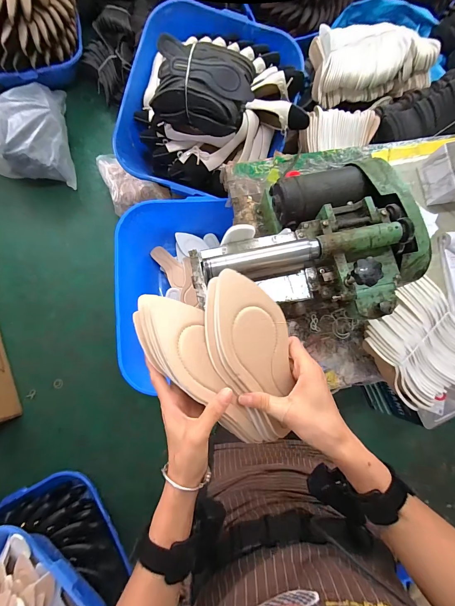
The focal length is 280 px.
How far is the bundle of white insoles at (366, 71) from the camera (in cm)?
99.3
